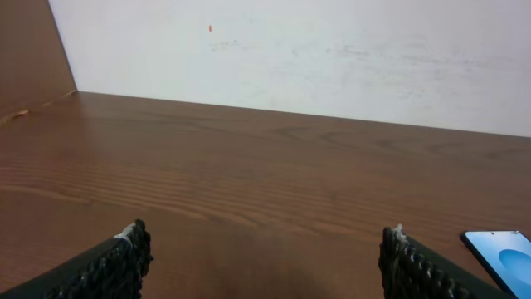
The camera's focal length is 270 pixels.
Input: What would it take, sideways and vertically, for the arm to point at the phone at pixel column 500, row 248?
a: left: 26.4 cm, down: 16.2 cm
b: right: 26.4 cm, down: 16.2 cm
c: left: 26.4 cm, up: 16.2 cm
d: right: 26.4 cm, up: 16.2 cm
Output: b
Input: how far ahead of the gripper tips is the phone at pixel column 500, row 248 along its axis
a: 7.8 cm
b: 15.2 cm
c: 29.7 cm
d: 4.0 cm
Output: b
